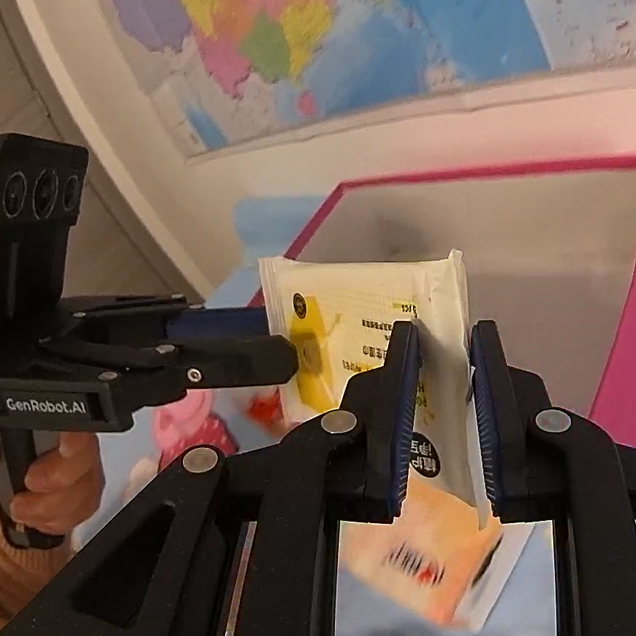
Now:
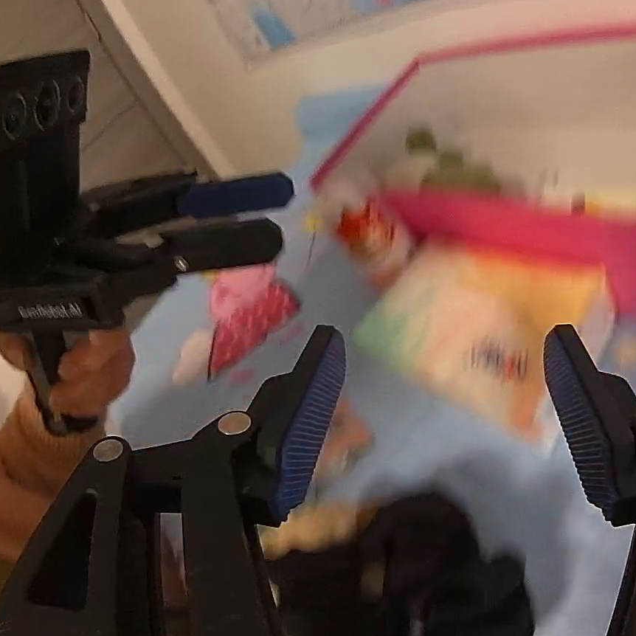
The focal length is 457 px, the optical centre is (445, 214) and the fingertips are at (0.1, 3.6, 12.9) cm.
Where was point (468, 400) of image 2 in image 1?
[389, 592]
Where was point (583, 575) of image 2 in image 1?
out of view
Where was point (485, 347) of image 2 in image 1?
[402, 554]
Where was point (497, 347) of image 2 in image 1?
[414, 557]
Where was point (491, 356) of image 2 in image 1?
[407, 563]
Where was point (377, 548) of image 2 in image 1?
out of view
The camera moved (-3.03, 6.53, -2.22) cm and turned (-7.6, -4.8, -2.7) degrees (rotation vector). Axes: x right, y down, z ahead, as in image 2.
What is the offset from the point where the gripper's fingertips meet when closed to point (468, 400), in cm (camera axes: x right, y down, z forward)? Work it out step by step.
Same point in image 1: (389, 592)
Lens distortion: too large to triangulate
Depth by eye ≈ 19.8 cm
Right of the camera ≈ 1.1 cm
Down from the camera ≈ 8.5 cm
Offset = (right, down, depth) - fingertips = (1.1, 8.5, 19.8) - (0.1, 3.6, 12.9) = (1.0, 4.9, 6.9) cm
Would closing now pinch that exact spot? no
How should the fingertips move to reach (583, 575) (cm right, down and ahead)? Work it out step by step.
Same point in image 1: out of view, so can't triangulate
Depth by eye ≈ 14.4 cm
Right of the camera ≈ 6.0 cm
Down from the camera ≈ 15.6 cm
Offset = (right, down, depth) - fingertips = (6.0, 15.6, 14.4) - (0.1, 3.6, 12.9) = (5.9, 12.0, 1.5) cm
Would closing now pinch that exact spot? no
